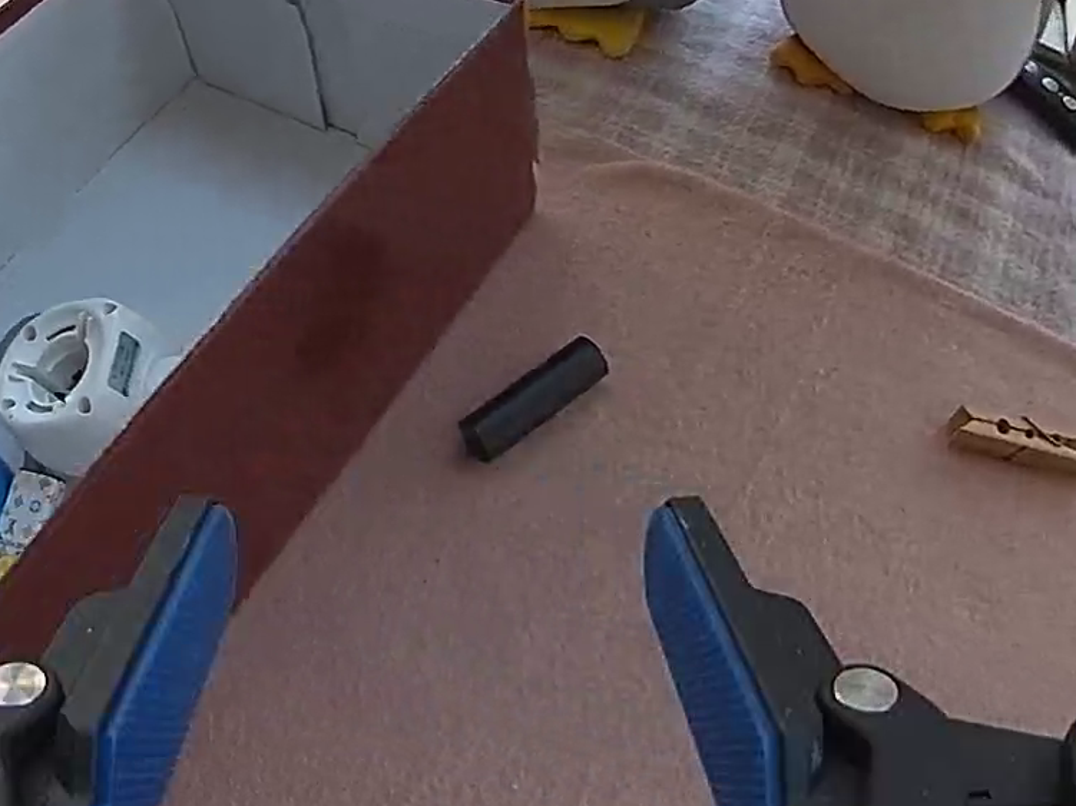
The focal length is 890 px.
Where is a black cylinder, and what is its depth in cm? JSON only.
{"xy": [533, 400], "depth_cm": 28.4}
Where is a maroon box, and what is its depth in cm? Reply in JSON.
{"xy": [347, 295], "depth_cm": 24.7}
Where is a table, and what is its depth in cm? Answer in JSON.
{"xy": [529, 773], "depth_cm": 22.7}
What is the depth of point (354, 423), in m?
0.283
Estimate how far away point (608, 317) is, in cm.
31.6
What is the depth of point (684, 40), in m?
0.404
